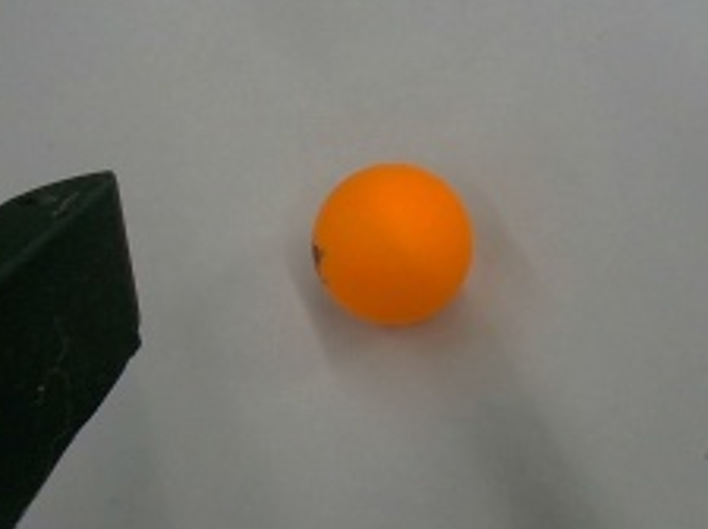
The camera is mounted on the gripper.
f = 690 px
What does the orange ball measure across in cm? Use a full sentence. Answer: The span of the orange ball from edge to edge is 3.8 centimetres.
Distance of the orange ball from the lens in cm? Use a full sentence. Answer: The z-distance from the camera to the orange ball is 15.9 centimetres.
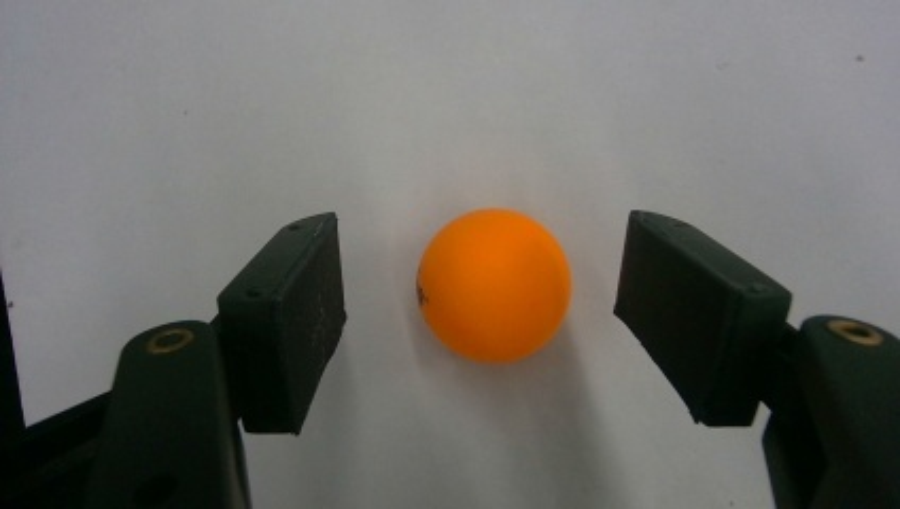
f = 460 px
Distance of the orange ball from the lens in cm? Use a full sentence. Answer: The z-distance from the camera to the orange ball is 10.9 centimetres.
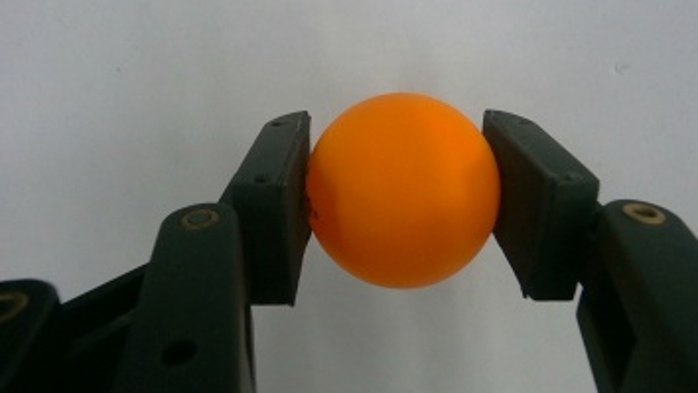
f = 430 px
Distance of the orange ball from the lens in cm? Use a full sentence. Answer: The z-distance from the camera to the orange ball is 8.7 centimetres.
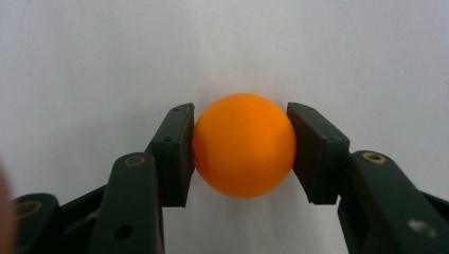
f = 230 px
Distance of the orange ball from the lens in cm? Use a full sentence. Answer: The z-distance from the camera to the orange ball is 8.5 centimetres.
